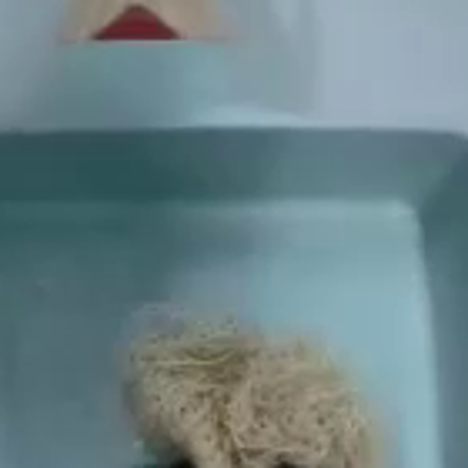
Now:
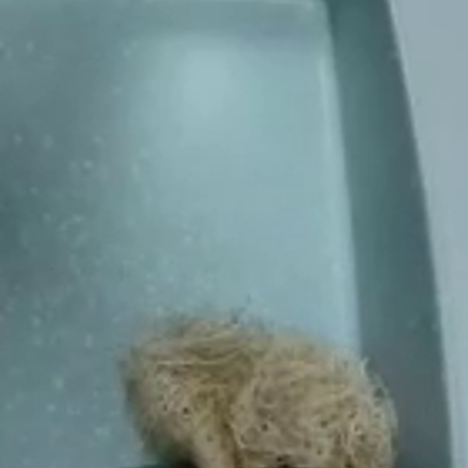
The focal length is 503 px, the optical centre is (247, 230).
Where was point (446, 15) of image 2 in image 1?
out of view
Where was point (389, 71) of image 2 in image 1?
out of view
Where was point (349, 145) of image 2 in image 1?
[447, 398]
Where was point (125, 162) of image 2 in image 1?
hidden
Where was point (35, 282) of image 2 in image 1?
out of view
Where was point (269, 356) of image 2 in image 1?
moved
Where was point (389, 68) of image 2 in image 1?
out of view
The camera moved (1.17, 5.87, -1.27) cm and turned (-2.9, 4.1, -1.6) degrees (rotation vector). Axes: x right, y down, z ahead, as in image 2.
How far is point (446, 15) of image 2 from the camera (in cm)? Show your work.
Match in image 1: out of view, so can't triangulate
Depth by eye ≈ 15.8 cm
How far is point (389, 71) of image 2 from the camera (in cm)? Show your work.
Match in image 1: out of view, so can't triangulate
Depth by eye ≈ 11.2 cm
